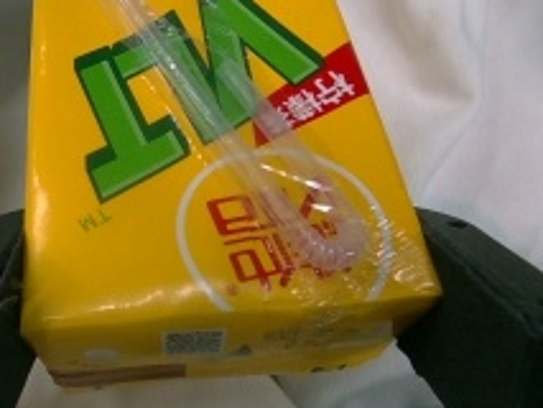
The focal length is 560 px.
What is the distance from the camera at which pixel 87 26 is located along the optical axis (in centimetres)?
8.9

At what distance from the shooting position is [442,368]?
0.08 m

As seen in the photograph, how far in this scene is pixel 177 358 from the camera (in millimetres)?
79

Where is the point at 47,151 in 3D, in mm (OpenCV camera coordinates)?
(-32, -8, 76)

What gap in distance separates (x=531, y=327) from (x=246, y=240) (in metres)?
0.03

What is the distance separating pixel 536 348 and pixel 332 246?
2.5cm

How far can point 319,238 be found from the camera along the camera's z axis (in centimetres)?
7.7

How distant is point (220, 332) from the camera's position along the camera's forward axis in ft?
0.24

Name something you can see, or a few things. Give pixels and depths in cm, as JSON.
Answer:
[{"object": "glossy yellow carton", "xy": [205, 144], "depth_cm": 8.0}]

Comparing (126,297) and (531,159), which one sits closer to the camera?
(126,297)

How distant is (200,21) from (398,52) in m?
0.10

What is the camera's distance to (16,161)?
0.13 m

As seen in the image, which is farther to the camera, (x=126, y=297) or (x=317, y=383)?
(x=317, y=383)

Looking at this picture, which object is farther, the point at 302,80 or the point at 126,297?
the point at 302,80

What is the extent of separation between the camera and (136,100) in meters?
0.08

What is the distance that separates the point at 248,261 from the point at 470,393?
34 millimetres

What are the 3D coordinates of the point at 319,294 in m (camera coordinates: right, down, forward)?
(0.006, 0.012, 0.073)

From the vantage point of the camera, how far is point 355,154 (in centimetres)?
8.5
